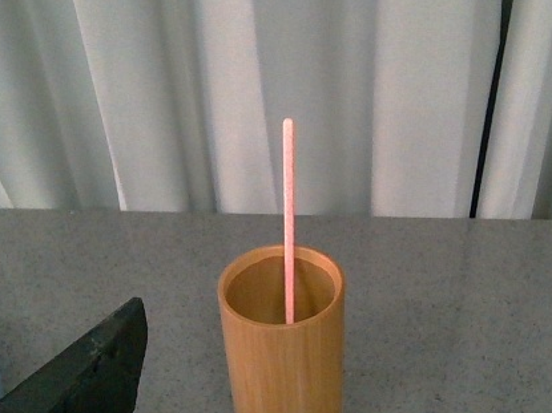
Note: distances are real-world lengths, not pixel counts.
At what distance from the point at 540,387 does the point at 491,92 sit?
1.067ft

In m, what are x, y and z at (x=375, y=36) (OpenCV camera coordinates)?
(0.104, -0.178, 0.544)

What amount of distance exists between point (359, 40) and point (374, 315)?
11.51 inches

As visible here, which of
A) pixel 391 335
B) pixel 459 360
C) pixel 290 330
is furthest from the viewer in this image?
pixel 391 335

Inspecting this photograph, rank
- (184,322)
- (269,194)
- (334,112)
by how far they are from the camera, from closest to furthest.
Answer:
(184,322) < (334,112) < (269,194)

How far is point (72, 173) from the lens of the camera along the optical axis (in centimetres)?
72.9

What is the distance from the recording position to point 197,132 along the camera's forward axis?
0.659 m

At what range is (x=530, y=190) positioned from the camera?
24.06 inches

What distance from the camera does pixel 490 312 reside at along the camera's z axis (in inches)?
19.25

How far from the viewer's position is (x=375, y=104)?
57.8 centimetres

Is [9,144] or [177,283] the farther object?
[9,144]

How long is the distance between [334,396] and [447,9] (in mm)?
374

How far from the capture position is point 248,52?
54.2 cm

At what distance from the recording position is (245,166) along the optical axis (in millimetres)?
632

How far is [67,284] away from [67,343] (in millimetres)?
89

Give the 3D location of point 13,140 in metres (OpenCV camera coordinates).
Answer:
(-0.313, -0.080, 0.651)

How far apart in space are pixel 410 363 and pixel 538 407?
10.2cm

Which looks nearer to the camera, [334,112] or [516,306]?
[516,306]

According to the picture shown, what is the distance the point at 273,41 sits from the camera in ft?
1.761

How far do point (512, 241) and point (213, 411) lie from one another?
380 millimetres

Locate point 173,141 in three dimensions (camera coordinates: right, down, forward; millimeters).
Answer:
(-122, -78, 642)

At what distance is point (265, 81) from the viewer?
558mm

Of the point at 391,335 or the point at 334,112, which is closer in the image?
the point at 391,335
